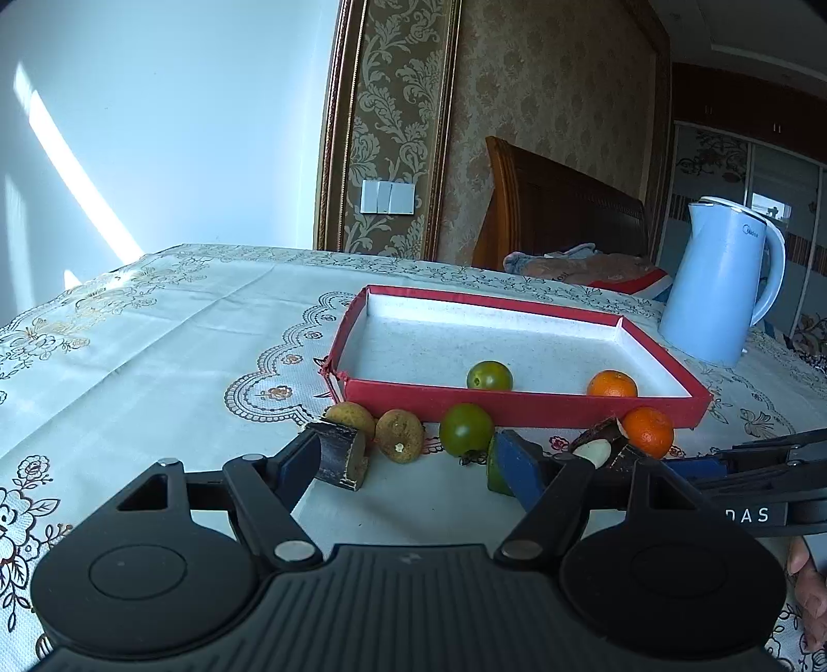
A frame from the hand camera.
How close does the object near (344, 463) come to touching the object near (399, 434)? around 1.7 cm
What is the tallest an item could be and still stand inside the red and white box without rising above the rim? around 3.2 cm
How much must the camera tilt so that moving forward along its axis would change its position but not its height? around 24 deg
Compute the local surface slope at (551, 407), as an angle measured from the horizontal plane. around 80 deg
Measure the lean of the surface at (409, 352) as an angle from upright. around 88 deg
